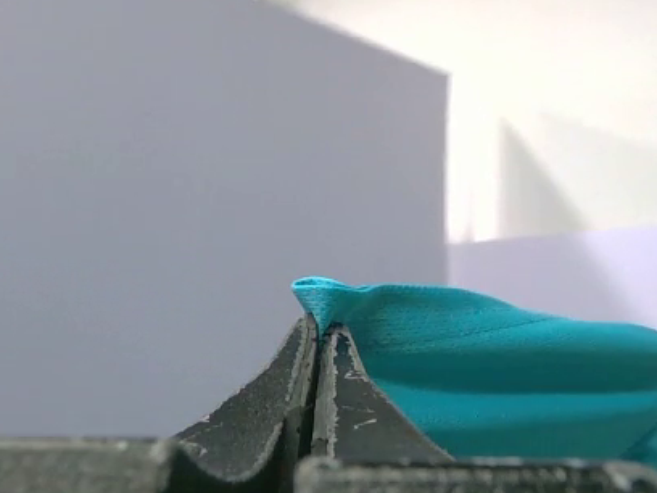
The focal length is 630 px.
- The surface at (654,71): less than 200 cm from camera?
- Yes.
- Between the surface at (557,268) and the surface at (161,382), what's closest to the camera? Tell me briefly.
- The surface at (161,382) is closer.
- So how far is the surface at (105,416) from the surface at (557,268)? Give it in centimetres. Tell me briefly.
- Approximately 64.7 cm.
